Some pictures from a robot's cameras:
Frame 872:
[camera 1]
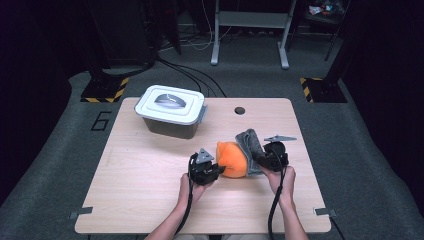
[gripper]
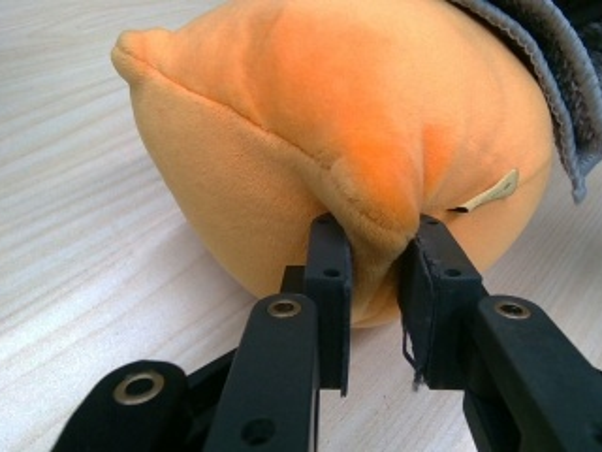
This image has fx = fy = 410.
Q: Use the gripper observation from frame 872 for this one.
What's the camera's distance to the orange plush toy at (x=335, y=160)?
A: 3.4 inches
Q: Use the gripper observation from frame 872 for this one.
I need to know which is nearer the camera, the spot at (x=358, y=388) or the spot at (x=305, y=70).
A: The spot at (x=305, y=70)
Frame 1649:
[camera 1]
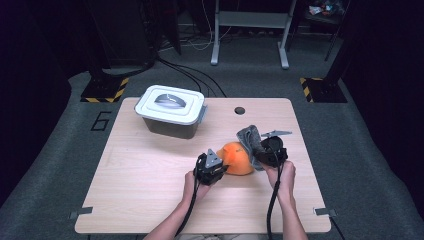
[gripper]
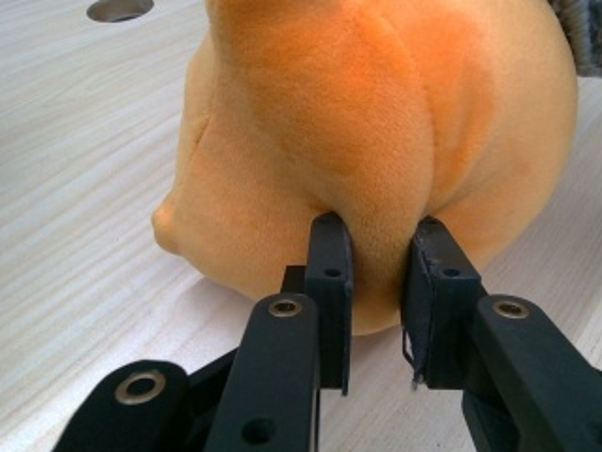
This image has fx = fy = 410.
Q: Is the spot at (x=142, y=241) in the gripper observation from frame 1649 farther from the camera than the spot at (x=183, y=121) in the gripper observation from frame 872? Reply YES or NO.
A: YES
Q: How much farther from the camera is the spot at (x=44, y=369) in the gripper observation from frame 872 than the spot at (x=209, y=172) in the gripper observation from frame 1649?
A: 1.5 inches
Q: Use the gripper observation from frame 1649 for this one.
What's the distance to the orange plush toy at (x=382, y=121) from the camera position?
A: 3.1 inches
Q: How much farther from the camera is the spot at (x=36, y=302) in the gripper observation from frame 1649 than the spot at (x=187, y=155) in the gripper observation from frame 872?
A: 2.6 inches
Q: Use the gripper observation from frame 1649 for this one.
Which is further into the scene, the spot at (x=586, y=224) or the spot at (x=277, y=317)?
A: The spot at (x=586, y=224)
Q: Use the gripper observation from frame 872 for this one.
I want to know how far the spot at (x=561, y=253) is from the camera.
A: 7.8 inches
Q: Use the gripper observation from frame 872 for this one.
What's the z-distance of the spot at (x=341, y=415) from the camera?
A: 5.6 inches
